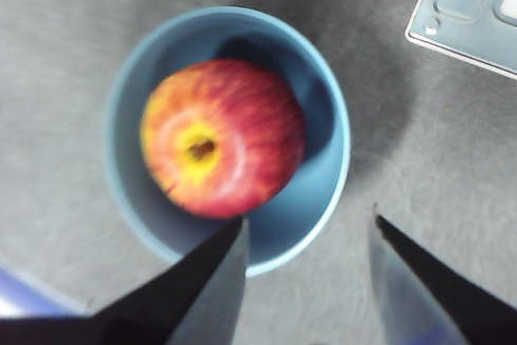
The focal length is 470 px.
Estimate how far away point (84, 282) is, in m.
0.30
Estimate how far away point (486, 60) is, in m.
0.20
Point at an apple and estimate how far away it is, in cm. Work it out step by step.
Position in the image: (223, 136)
Edge pixels: (151, 172), (295, 99)
Span in the image = sqrt((295 - 151)**2 + (172 - 99)**2) = 161 px
Physical span ~ 7.4 cm
Depth = focal length * physical span / span in the image = 470 * 7.4 / 161 = 21.6 cm
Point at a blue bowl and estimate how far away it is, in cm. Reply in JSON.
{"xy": [288, 221], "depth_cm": 23.5}
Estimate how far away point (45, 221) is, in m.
0.31
